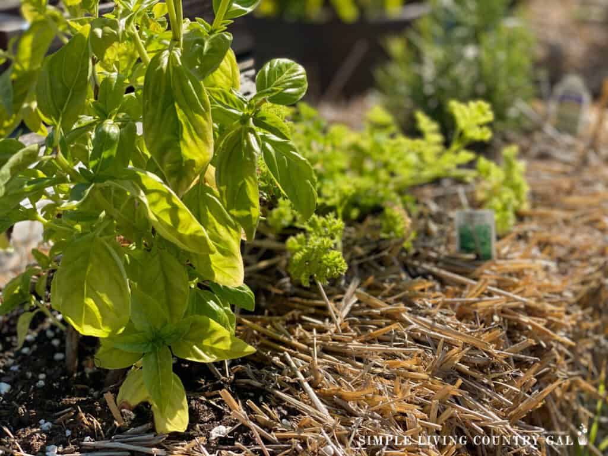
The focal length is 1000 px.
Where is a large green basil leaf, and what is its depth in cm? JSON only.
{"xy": [177, 120], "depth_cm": 60.4}
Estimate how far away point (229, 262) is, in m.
0.637
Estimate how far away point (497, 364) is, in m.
0.735
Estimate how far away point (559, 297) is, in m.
0.832
